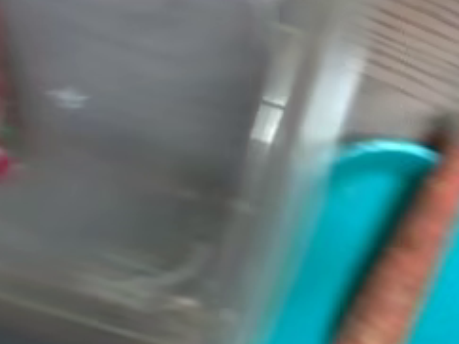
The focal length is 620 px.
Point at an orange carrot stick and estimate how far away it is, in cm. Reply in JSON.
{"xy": [393, 292], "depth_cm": 25.6}
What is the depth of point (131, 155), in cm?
27.3
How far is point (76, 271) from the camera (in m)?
0.284
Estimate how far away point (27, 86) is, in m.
0.270
